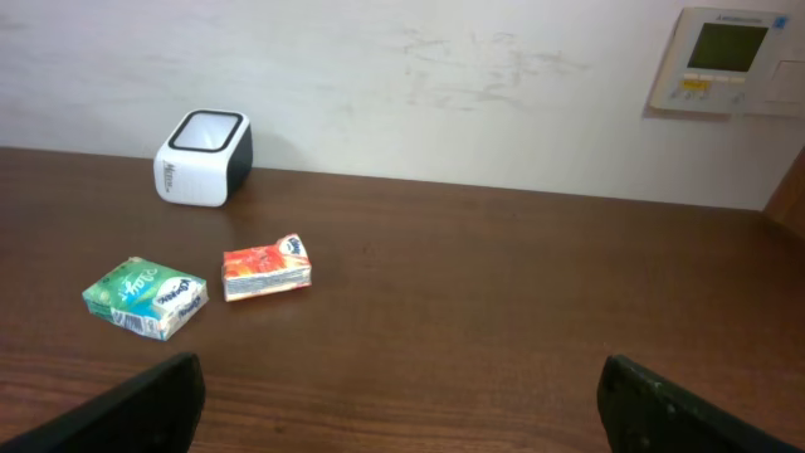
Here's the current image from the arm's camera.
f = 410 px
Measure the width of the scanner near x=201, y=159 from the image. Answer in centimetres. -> Probably around 11.6 cm.
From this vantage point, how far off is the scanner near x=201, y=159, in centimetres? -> The scanner near x=201, y=159 sits about 48.4 cm away.
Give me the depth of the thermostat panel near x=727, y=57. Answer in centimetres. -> Approximately 52.6 cm.
